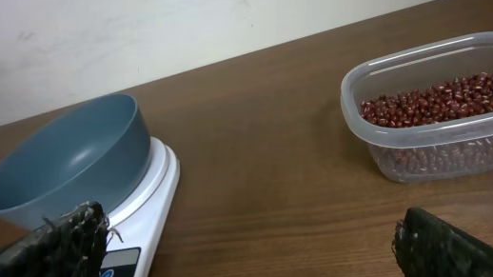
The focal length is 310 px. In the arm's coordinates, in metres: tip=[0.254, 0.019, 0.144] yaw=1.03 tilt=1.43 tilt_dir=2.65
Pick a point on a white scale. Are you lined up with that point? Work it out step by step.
White scale: at (137, 217)
Where the gripper would land, going straight down: below the image
Error right in the image ≈ -0.172 m
Error up in the image ≈ 0.135 m
Image right, in the arm's axes = (cos(yaw), sin(yaw)) = (cos(1.03), sin(1.03)) = (0.515, 0.857)
Image up, in the arm's axes = (-sin(yaw), cos(yaw)) = (-0.857, 0.515)
Move = error right · image right + error up · image up = -0.172 · (0.515, 0.857) + 0.135 · (-0.857, 0.515) = (-0.204, -0.078) m
Target = tip + move = (0.254, 0.019) + (-0.204, -0.078) = (0.050, -0.059) m
Distance to move = √((-0.204)² + (-0.078)²) = 0.218 m
Lined up (within 0.02 m)? 0.218 ≥ 0.02, so no
